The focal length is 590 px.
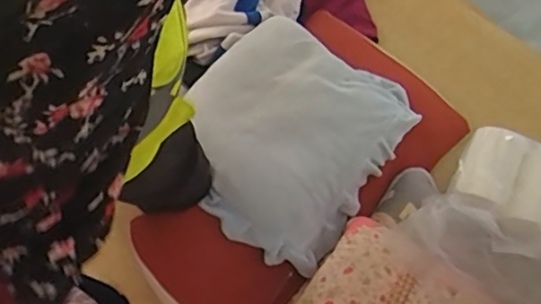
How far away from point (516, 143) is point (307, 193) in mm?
366

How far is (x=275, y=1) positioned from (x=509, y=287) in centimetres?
71.4

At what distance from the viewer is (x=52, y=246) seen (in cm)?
24.7

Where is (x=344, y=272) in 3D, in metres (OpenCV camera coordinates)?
(0.122, 0.199, 0.973)

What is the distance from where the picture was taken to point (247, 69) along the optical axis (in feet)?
3.61

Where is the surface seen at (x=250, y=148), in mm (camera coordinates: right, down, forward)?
(-35, -6, 1050)

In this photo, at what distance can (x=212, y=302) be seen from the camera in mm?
1039

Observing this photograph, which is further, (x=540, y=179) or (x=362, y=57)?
(x=362, y=57)

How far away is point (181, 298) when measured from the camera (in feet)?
3.40

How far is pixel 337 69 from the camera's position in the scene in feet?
3.65

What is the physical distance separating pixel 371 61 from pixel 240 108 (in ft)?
1.10

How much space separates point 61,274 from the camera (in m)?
0.26

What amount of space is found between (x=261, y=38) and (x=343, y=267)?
0.46 metres

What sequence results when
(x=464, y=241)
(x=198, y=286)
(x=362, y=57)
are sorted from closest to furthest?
(x=464, y=241)
(x=198, y=286)
(x=362, y=57)

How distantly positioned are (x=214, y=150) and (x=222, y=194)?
0.260ft

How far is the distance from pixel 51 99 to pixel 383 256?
871 mm

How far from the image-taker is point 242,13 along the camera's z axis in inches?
44.84

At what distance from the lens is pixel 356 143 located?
1.07 m

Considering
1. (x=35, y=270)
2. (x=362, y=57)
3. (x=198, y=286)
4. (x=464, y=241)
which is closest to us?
(x=35, y=270)

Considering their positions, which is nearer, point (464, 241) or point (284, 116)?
point (464, 241)

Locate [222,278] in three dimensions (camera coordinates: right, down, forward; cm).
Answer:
(-8.5, 22.2, 104.4)

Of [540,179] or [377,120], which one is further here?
[377,120]

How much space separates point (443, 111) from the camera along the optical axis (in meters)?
1.24
